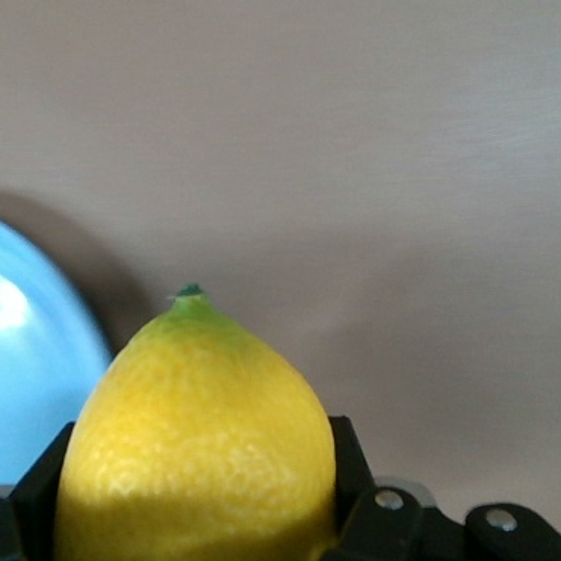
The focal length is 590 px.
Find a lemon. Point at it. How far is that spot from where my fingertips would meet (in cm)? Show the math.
Where the fingertips would meet: at (207, 439), depth: about 16.4 cm
Lemon: at (200, 472), depth: about 11.0 cm
Ahead = object depth - fingertip depth = 11.0 - 16.4 = -5.4 cm
Right of the fingertips: about 0.2 cm
Down from the fingertips: about -1.3 cm
Total distance = sqrt(ahead^2 + right^2 + down^2) = sqrt((-5.4)^2 + 0.2^2 + (-1.3)^2) = 5.6 cm
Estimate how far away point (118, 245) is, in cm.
24.6
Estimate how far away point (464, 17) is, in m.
0.214
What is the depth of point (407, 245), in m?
0.222
